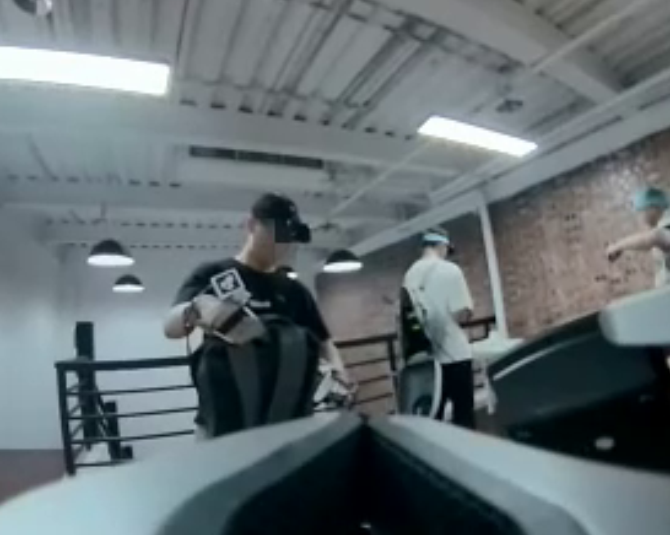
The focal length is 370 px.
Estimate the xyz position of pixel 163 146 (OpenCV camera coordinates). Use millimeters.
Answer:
(-1670, -1156, 3303)

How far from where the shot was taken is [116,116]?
97.11 inches

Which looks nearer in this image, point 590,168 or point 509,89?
point 509,89

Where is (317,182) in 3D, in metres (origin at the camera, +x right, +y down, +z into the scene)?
(-0.188, -0.906, 3.883)

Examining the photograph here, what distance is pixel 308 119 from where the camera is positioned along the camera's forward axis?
3.166m

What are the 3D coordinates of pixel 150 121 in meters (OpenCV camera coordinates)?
(-1.430, -1.108, 2.579)

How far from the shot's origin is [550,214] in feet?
11.513

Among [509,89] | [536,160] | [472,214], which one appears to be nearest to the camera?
[509,89]

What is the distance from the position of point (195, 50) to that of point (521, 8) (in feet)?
6.987

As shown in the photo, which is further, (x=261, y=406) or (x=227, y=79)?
(x=227, y=79)

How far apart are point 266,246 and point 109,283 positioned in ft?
14.201

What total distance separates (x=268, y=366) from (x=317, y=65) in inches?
92.57

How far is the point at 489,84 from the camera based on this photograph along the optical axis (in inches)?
108.79

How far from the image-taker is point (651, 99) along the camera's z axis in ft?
7.969

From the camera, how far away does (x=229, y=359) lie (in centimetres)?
78.3

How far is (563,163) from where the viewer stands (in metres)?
3.312

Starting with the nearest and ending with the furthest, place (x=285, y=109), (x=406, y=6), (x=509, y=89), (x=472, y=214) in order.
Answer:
1. (x=406, y=6)
2. (x=509, y=89)
3. (x=285, y=109)
4. (x=472, y=214)

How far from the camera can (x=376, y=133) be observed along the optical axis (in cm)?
350.1

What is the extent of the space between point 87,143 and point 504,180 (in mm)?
4396

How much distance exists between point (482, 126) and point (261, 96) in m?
1.721

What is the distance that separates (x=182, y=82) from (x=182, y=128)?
37.5 cm

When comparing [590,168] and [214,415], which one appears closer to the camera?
[214,415]

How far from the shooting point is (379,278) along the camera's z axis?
507.0 cm
